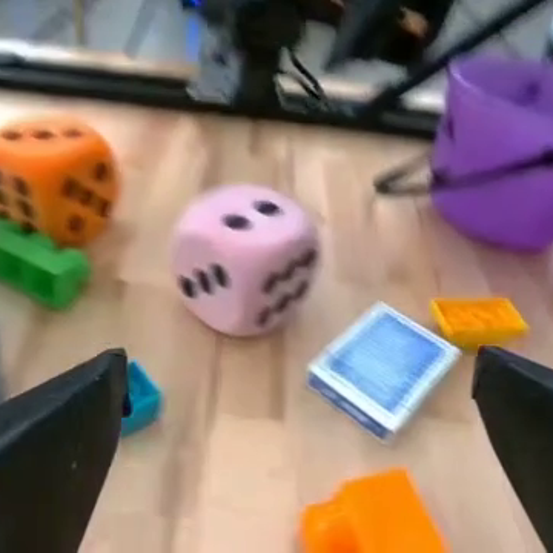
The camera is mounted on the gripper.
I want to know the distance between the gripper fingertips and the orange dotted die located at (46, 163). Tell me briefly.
About 317 mm from the orange dotted die located at (46, 163).
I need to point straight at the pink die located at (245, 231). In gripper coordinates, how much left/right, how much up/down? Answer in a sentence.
The in-plane displacement from the gripper axis to the pink die located at (245, 231) amounts to 21 mm to the left and 23 mm down.
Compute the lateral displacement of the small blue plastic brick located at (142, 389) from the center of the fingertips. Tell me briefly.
Roughly 80 mm to the left.
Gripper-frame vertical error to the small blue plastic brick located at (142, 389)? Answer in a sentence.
The gripper's vertical error to the small blue plastic brick located at (142, 389), expressed in its own frame, is 102 mm down.
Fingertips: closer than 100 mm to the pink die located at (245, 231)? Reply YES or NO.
NO
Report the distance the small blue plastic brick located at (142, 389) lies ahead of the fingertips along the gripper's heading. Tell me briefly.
Around 153 mm to go.
